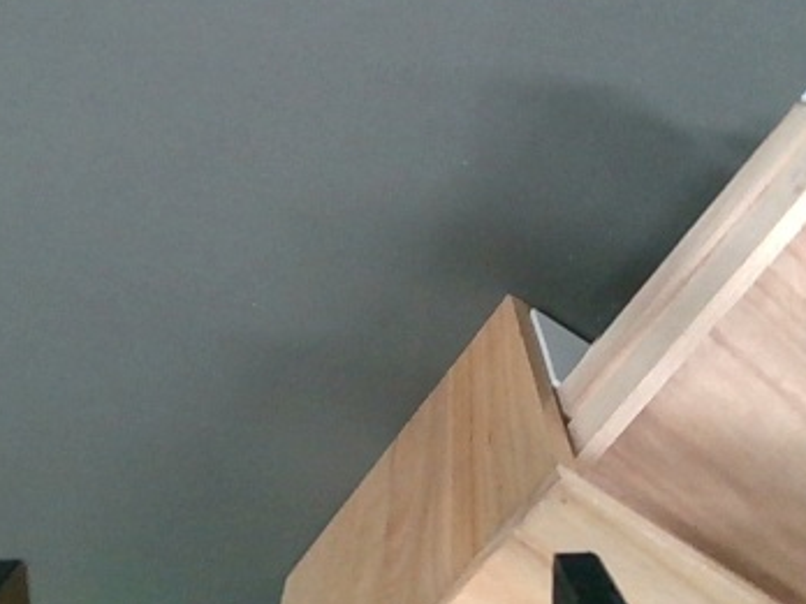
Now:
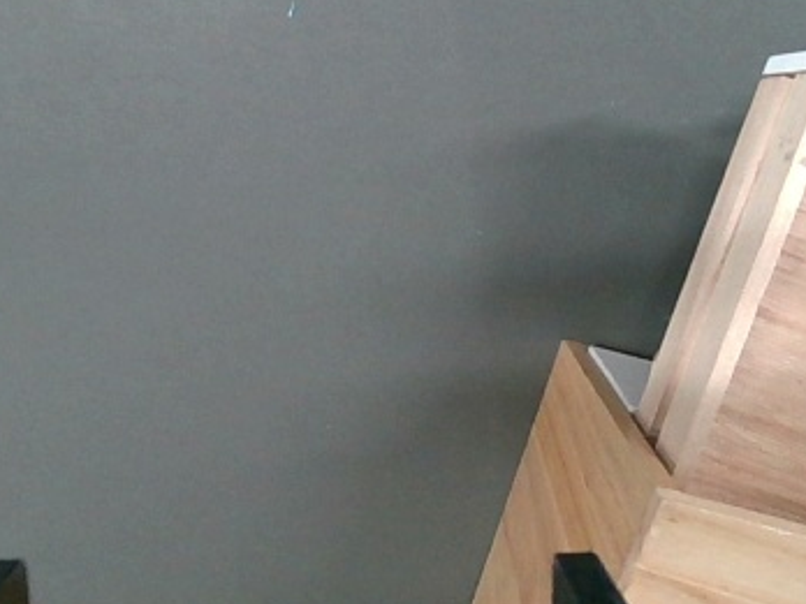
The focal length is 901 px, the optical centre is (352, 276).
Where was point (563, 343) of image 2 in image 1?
[508, 298]
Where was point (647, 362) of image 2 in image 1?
[585, 343]
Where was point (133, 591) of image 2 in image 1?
[11, 403]
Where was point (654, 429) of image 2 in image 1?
[571, 409]
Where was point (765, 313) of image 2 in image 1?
[715, 333]
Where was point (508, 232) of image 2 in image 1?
[492, 172]
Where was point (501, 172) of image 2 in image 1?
[506, 110]
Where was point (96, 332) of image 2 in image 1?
[49, 136]
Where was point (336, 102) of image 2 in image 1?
out of view
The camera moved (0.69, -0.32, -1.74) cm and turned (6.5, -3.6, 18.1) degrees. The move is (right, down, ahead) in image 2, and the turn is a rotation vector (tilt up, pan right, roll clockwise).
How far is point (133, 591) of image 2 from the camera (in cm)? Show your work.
Match in image 1: (11, 403)
Lens distortion: small
Without the rotation = (11, 403) rotated by (-6.5, 3.6, -18.1) degrees = (137, 597)
Shift in y = 597 - 591 = 6 px, too small to triangulate
Depth: about 61.0 cm
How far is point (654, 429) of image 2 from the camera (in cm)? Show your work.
Match in image 1: (571, 409)
Lens distortion: small
Without the rotation = (571, 409) rotated by (-6.5, 3.6, -18.1) degrees = (684, 430)
Shift in x = 684 - 654 = 30 px
Pixels from centre = 684 - 352 = 332 px
Depth = (focal length * move right - pixels from centre * move ahead) / shift = (901 * 0.69 - 332 * (-1.74)) / 30 = (621.69 - (-577.68)) / 30 = 1199.37 / 30 = 40.0 cm
